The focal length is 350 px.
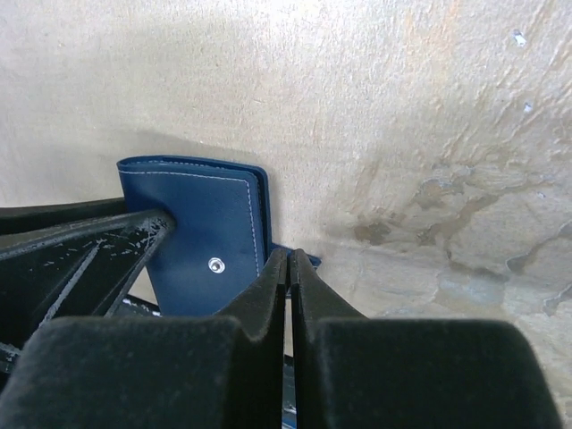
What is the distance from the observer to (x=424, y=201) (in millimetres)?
134

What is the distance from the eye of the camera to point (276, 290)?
3.85 inches

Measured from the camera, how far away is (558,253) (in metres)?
0.12

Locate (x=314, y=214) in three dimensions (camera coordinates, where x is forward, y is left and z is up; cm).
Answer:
(16.1, -1.0, 0.2)

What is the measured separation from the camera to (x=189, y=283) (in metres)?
0.20

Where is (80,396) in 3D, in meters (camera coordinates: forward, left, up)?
(0.030, 0.018, -0.015)

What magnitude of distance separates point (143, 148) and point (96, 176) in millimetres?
58

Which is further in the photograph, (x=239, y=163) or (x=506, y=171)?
(x=239, y=163)

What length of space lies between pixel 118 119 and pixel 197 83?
6.4 cm

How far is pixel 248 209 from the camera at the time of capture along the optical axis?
0.16 m

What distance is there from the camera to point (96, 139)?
0.686 ft

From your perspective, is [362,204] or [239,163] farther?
[239,163]

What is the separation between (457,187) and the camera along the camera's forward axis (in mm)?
125

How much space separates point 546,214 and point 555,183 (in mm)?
11

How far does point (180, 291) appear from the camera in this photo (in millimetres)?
203

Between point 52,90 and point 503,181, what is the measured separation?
0.24 m

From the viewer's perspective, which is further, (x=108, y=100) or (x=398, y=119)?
(x=108, y=100)
